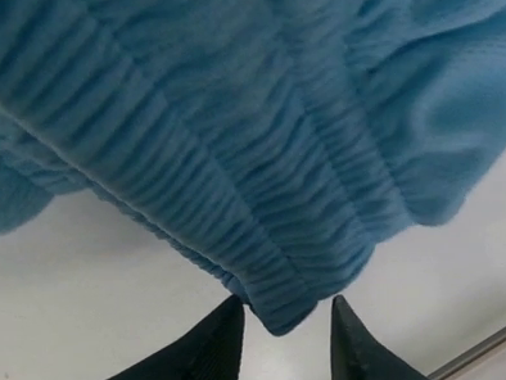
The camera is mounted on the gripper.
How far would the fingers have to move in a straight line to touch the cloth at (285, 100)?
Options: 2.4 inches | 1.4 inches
2.4 inches
